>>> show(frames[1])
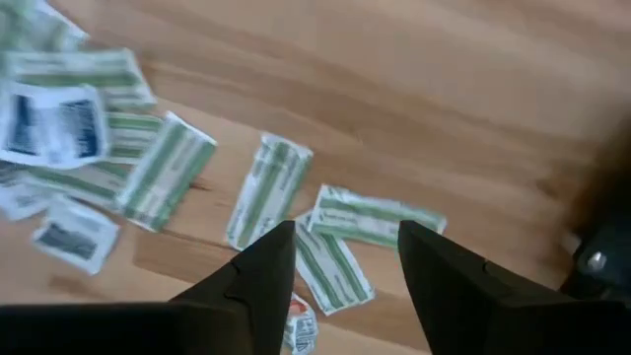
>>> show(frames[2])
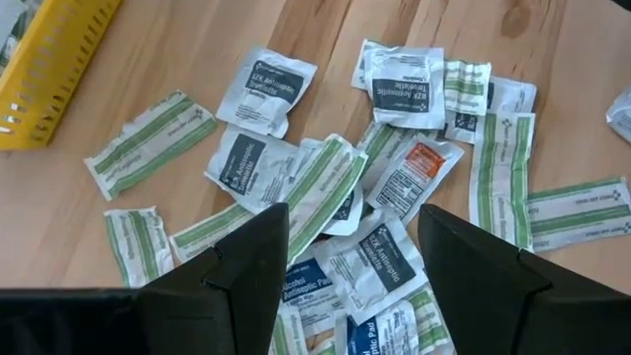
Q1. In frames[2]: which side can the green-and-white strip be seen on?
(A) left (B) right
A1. (A)

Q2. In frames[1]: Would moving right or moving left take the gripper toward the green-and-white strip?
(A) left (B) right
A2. (A)

